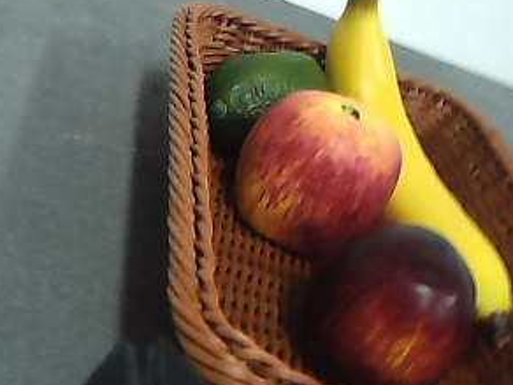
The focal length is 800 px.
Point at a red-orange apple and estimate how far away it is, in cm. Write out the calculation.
Location: (318, 155)
Edge pixels: (280, 243), (352, 100)
Apparent size = √((352 - 280)² + (243 - 100)²) = 160 px
Physical size ≈ 7.2 cm
Distance from the camera = focal length × physical size / apparent size = 800 × 7.2 / 160 = 36.0 cm
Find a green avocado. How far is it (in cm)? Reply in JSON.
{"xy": [253, 79], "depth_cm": 40.0}
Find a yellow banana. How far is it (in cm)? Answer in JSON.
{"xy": [359, 57], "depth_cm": 42.5}
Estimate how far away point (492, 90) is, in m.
0.755
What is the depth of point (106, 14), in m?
0.553
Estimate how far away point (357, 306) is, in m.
0.288
